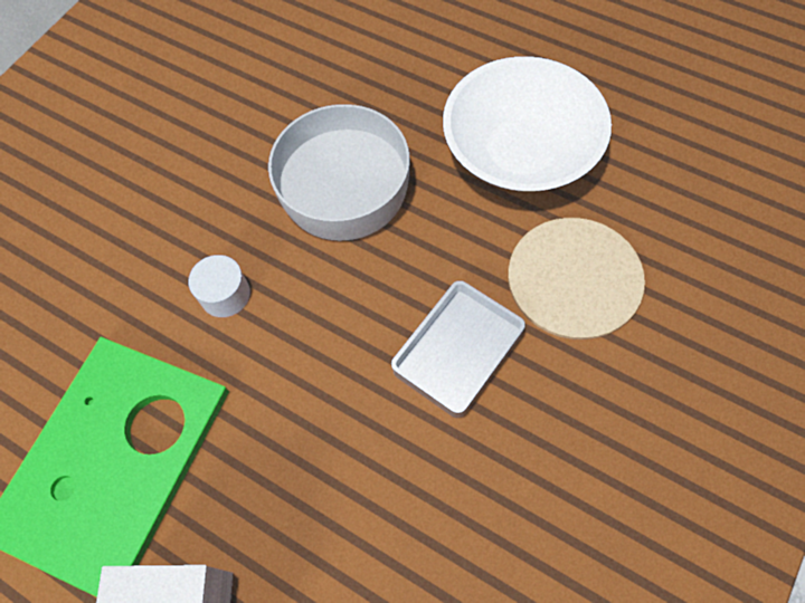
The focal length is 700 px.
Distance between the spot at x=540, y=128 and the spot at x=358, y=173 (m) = 0.146
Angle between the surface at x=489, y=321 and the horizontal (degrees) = 0
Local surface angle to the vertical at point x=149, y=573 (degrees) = 90
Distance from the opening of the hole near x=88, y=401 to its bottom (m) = 0.006
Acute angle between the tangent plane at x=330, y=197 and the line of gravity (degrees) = 90
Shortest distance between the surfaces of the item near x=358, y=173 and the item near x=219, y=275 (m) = 0.053
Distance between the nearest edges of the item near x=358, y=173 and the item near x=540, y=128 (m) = 0.029
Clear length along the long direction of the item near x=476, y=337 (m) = 0.074
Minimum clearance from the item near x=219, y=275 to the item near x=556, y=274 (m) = 0.184
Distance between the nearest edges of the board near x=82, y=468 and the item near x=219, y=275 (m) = 0.045
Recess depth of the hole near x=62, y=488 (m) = 0.005
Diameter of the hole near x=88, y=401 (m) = 0.006
